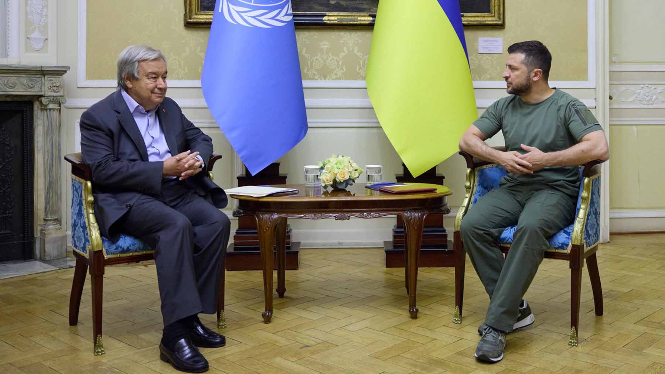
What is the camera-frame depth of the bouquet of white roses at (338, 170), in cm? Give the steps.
Edge pixels: (320, 171), (363, 171)
Physical span parallel to the image plane ≈ 19.0 cm
Span in pixels = 363 - 320 = 43 px
Focal length ≈ 680 px
Distance from the camera = focal length × physical span / span in pixels = 680 × 19.0 / 43 = 300.5 cm
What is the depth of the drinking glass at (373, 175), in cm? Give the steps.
Edge pixels: (370, 164), (370, 185)
Physical span parallel to the image plane ≈ 10.0 cm
Span in pixels = 185 - 164 = 21 px
Distance from the camera = focal length × physical span / span in pixels = 680 × 10.0 / 21 = 323.8 cm
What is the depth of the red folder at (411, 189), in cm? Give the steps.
Edge pixels: (379, 190), (435, 187)
Physical span parallel to the image plane ≈ 24.6 cm
Span in pixels = √((435 - 379)² + (190 - 187)²) = 56 px
Distance from the camera = focal length × physical span / span in pixels = 680 × 24.6 / 56 = 298.7 cm
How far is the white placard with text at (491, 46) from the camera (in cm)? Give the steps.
Edge pixels: (477, 45), (502, 45)
Physical span parallel to the image plane ≈ 16.7 cm
Span in pixels = 502 - 477 = 25 px
Distance from the camera = focal length × physical span / span in pixels = 680 × 16.7 / 25 = 454.2 cm
